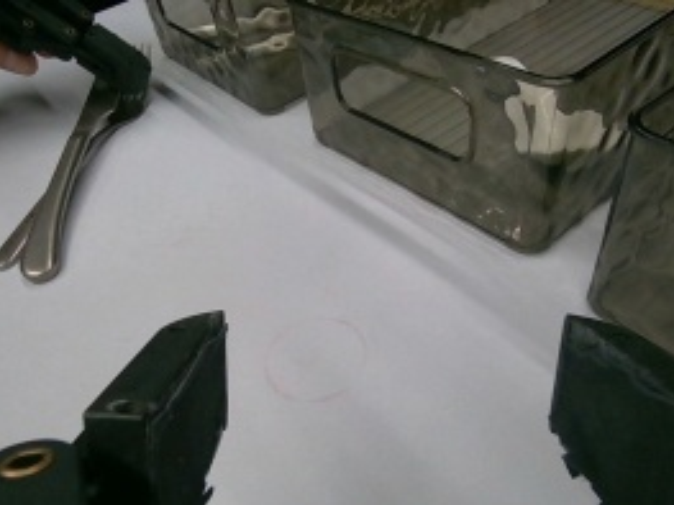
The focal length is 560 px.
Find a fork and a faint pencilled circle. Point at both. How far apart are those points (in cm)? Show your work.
Fork: at (111, 108), depth: about 35.1 cm
Faint pencilled circle: at (319, 352), depth: about 21.5 cm
Gap across the image: about 19.7 cm
Depth gap = 35.1 - 21.5 = 13.6 cm
Straight-line distance = sqrt(gap across the image^2 + depth gap^2) = sqrt(19.7^2 + 13.6^2) = 23.9 cm
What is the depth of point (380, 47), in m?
0.22
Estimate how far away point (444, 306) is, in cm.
22.0
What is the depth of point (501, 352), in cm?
20.1
